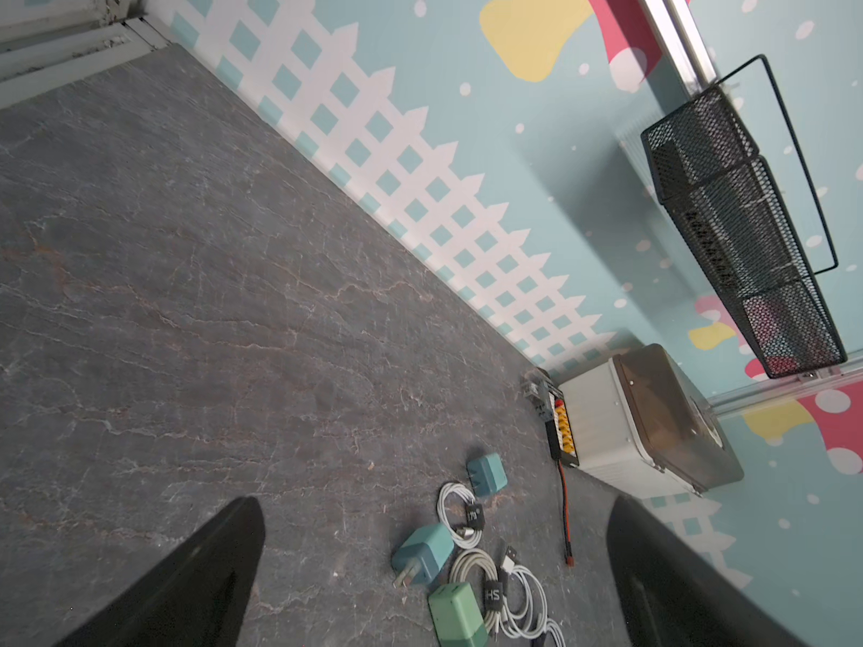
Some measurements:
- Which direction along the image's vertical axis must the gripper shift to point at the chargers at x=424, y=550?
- Down
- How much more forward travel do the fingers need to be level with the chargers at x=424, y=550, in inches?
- 5 inches
